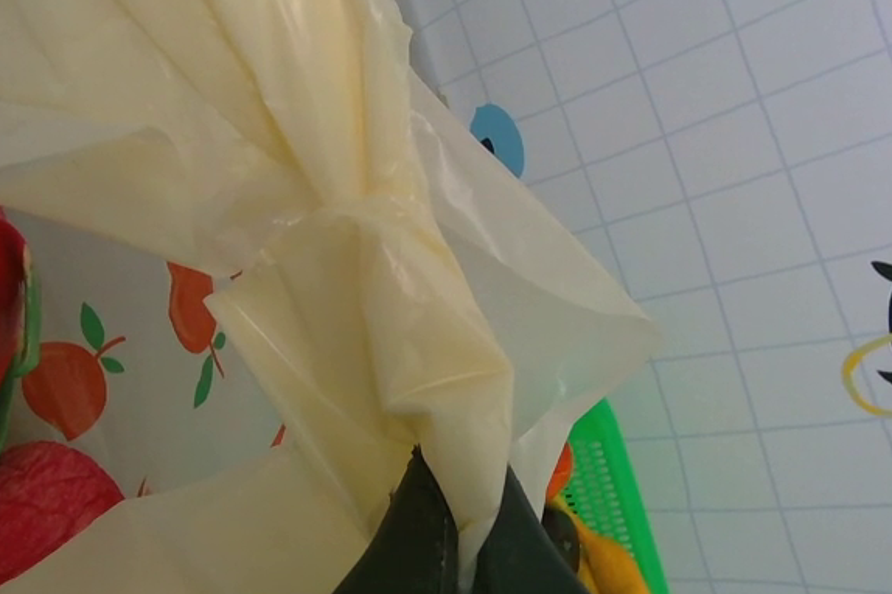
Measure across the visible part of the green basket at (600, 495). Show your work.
Actual size ≈ 5.1 cm
Edge pixels: (582, 518), (640, 501)
Apparent size = sqrt((640 - 582)^2 + (518 - 501)^2) = 60 px
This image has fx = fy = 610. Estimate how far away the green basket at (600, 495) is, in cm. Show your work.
Depth = focal length * actual size / apparent size = 610 * 5.1 / 60 = 51.9 cm
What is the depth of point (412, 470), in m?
0.075
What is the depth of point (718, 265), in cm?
54.1
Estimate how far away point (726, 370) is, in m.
0.547
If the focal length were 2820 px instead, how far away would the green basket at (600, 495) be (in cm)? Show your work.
Depth = focal length * actual size / apparent size = 2820 * 5.1 / 60 = 239.7 cm
